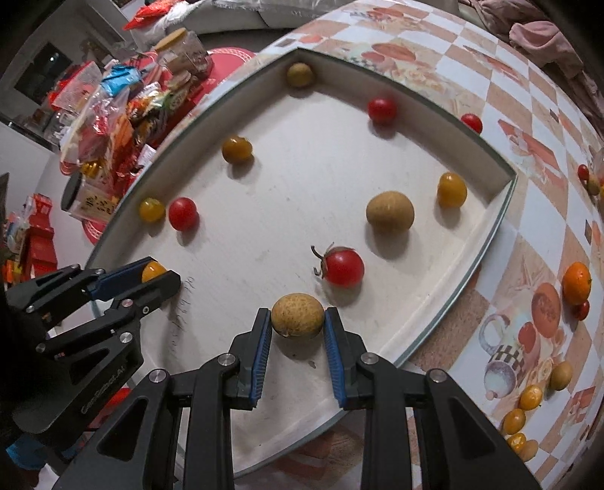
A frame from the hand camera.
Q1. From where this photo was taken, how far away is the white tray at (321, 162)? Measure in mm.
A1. 151 mm

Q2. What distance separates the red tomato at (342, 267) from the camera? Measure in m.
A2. 0.116 m

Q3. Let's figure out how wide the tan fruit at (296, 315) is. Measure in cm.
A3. 2.6 cm

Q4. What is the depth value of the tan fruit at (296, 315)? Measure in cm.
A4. 10.7 cm

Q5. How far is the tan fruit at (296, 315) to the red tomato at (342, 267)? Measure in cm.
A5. 3.3 cm

